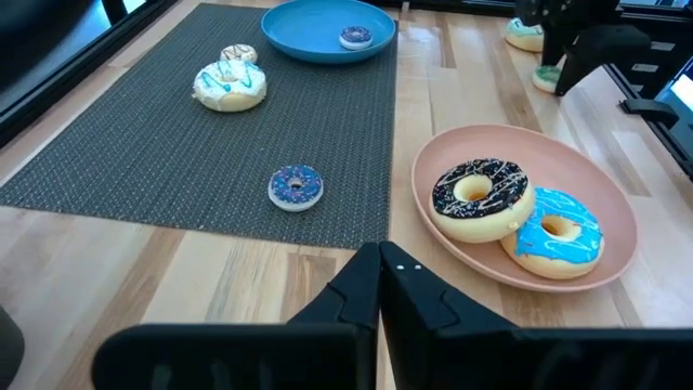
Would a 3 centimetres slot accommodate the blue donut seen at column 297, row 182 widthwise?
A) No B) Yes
A
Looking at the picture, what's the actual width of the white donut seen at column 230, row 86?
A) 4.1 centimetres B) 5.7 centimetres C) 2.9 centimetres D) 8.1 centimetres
D
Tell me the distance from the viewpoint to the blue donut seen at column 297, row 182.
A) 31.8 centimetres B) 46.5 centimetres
A
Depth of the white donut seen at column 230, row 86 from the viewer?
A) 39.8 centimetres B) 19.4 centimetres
A
